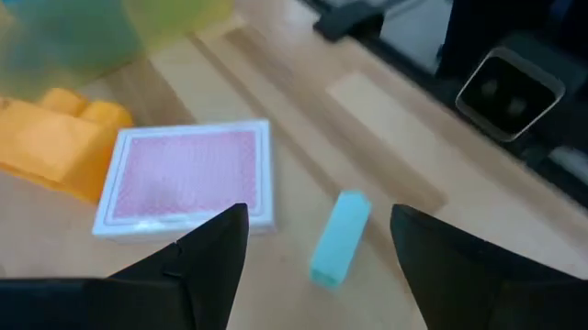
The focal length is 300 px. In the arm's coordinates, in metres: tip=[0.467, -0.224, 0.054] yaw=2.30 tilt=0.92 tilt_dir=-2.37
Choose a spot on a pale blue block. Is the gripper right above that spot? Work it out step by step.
Pale blue block: pixel (337, 246)
Where the gripper would land: (322, 243)
Error right in the image ≈ 0.007 m
Error up in the image ≈ -0.001 m
Image right, in the arm's axes = (cos(yaw), sin(yaw)) = (cos(2.30), sin(2.30)) = (-0.666, 0.746)
Image up, in the arm's axes = (-sin(yaw), cos(yaw)) = (-0.746, -0.666)
Move = error right × image right + error up × image up = 0.007 × (-0.666, 0.746) + (-0.001) × (-0.746, -0.666) = (-0.004, 0.006) m
Target = tip + move = (0.467, -0.224) + (-0.004, 0.006) = (0.463, -0.218) m
Distance to move = √((-0.004)² + 0.006²) = 0.007 m
Lined up (within 0.02 m)? 0.007 < 0.02, so yes
